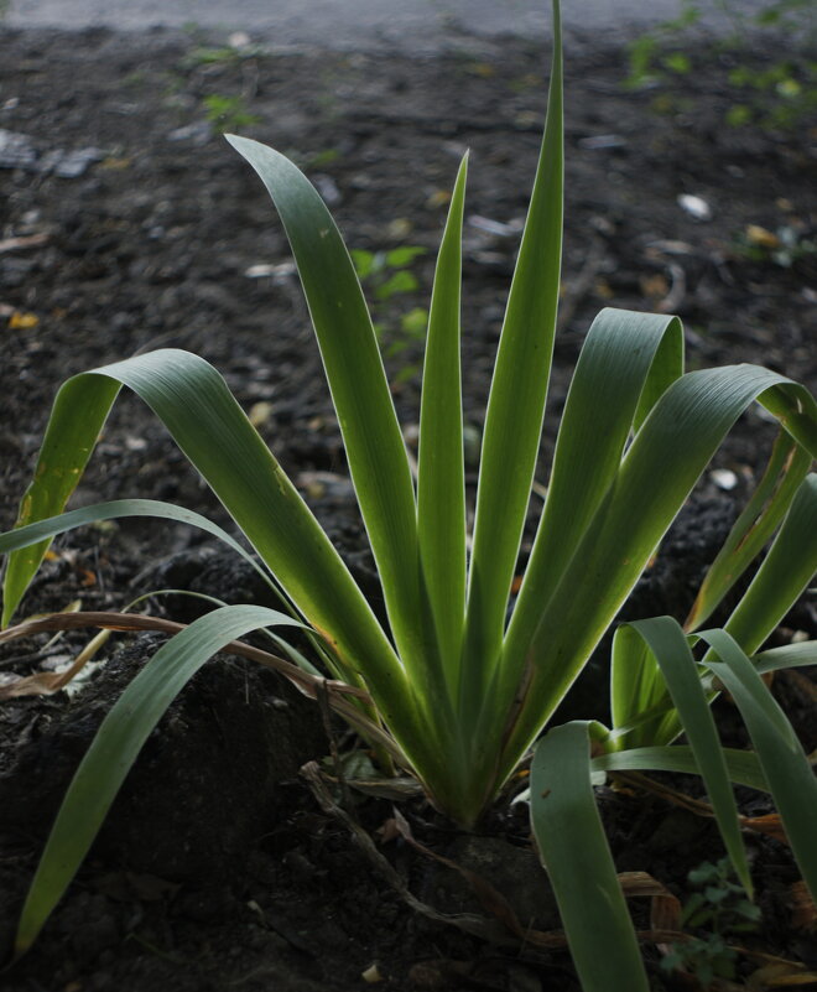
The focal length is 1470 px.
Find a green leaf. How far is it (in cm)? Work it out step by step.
Pixel: (353, 391)
Edges: (279, 154), (420, 670)
Span in pixels = sqrt((420 - 279)^2 + (670 - 154)^2) = 535 px
Real span ≈ 24.2 cm
Distance = focal length * real span / span in pixels = 1470 * 24.2 / 535 = 66.5 cm
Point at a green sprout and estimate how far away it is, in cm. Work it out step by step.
Pixel: (389, 289)
Edges: (383, 252), (409, 378)
Span in pixels = sqrt((409 - 383)^2 + (378 - 252)^2) = 129 px
Real span ≈ 10.1 cm
Distance = focal length * real span / span in pixels = 1470 * 10.1 / 129 = 115.1 cm
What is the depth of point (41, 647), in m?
0.82
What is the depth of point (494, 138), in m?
1.60
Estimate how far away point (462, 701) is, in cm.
67.3
